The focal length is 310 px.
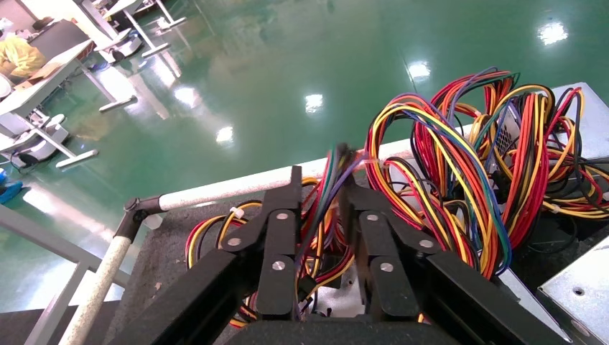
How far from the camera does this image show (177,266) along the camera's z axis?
49.4 centimetres

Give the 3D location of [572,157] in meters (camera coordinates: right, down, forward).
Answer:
(0.163, -0.011, 0.189)

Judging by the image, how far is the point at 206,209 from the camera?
53.1cm

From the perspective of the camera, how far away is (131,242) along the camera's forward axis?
0.522 metres

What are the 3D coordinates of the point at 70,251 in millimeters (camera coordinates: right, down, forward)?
(-563, 180, 743)

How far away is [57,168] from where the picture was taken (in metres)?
2.995

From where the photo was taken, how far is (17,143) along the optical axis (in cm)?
312.3

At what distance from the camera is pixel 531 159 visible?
183 millimetres

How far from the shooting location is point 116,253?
498mm

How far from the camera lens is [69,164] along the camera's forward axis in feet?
9.706

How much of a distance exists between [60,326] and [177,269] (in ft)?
1.412

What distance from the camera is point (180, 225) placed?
21.20 inches

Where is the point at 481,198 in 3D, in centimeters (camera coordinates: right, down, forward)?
(10.2, 1.3, 17.9)
